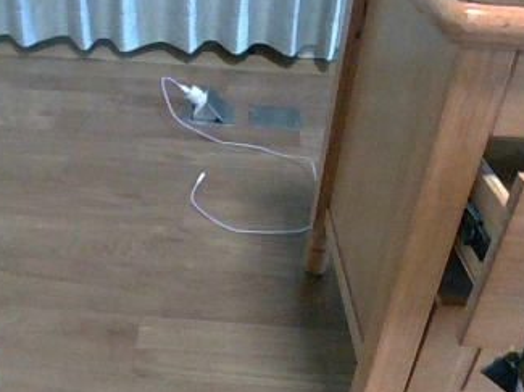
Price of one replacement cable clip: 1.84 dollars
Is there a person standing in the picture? No, there is no person in view.
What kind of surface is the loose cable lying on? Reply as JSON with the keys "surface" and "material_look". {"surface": "floor", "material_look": "wood planks"}
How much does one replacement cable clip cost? One replacement cable clip costs 1.84 dollars.
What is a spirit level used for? A spirit level is used to check whether a surface is perfectly horizontal or vertical.
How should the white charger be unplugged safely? Grip the plug, not the cord.
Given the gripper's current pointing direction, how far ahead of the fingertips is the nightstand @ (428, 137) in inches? about 14.0 inches
